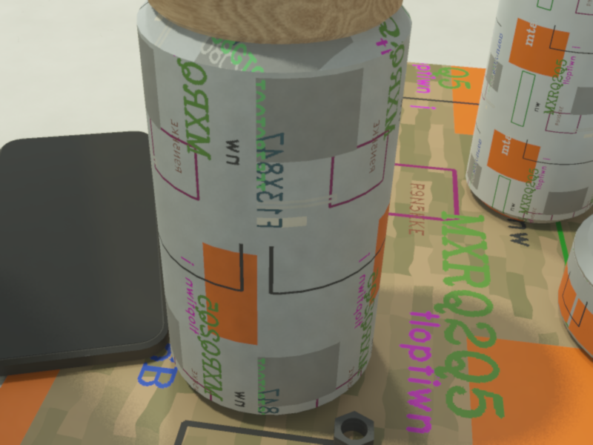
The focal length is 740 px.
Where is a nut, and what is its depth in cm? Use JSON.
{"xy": [355, 425], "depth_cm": 24.8}
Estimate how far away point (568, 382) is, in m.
0.270
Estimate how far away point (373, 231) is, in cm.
22.1
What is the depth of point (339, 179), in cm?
19.8
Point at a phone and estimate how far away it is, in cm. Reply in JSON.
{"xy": [78, 253], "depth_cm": 30.9}
